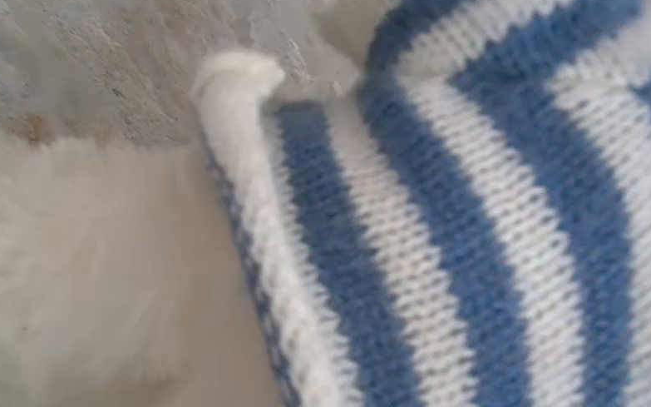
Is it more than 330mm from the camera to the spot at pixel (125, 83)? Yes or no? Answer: no
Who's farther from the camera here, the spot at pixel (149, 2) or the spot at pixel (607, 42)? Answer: The spot at pixel (149, 2) sits farther back.
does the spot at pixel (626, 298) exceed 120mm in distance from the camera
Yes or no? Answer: no
